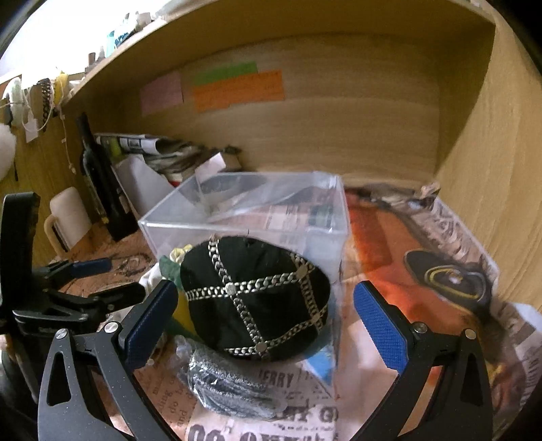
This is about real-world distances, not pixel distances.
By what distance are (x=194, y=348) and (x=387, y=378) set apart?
0.495 feet

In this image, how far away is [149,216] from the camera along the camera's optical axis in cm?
25.3

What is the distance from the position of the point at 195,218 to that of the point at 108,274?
18.8cm

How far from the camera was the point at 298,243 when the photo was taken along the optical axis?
0.201 m

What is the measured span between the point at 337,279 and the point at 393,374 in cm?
12.9

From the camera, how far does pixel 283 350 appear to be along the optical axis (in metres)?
0.135

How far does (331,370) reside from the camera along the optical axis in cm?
13.2

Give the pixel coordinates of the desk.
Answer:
(400, 237)

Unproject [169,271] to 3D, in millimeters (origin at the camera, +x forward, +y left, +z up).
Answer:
(180, 92, -45)

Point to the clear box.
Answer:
(244, 210)

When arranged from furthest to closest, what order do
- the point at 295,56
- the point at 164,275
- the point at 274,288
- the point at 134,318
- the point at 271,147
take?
the point at 271,147 > the point at 295,56 > the point at 164,275 > the point at 274,288 > the point at 134,318

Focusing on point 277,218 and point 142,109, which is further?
point 142,109

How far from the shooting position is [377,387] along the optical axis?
0.108m

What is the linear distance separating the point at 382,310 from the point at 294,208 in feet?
0.993

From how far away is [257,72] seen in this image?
330 mm

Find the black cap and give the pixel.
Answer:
(256, 299)

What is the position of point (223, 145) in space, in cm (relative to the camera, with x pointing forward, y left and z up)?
(44.1, 9.8, 17.8)

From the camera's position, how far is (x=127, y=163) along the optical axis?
0.347 m

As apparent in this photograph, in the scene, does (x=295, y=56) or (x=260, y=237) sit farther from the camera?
(x=295, y=56)

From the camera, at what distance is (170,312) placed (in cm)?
9.3
